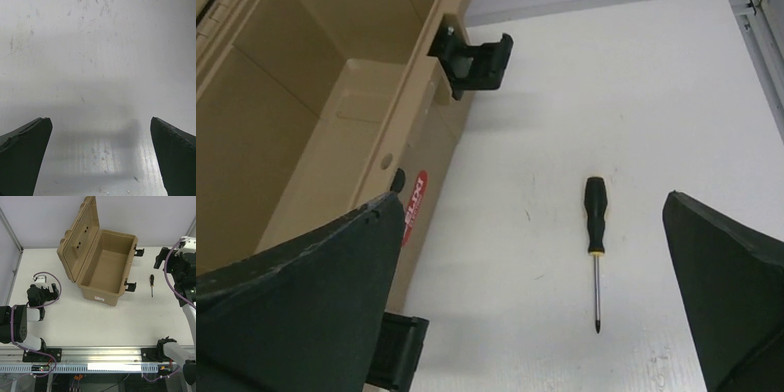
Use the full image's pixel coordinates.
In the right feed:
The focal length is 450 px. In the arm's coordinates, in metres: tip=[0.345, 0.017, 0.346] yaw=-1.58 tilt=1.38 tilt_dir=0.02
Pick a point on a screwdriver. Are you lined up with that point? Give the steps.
Screwdriver: at (596, 231)
Where the gripper would land, going straight down: (580, 324)
Gap right in the image ≈ 0.021 m
Gap up in the image ≈ 0.088 m
Image right, in the arm's axes = (cos(yaw), sin(yaw)) = (cos(-1.58), sin(-1.58)) = (-0.009, -1.000)
Image up, in the arm's axes = (-sin(yaw), cos(yaw)) = (1.000, -0.009)
Move = gap right × image right + gap up × image up = 0.021 × (-0.009, -1.000) + 0.088 × (1.000, -0.009) = (0.088, -0.022) m
Goal = tip + move = (0.345, 0.017) + (0.088, -0.022) = (0.433, -0.005) m
Distance to move = √(0.088² + (-0.022)²) = 0.091 m
Lined up (within 0.02 m)? 0.091 ≥ 0.02, so no
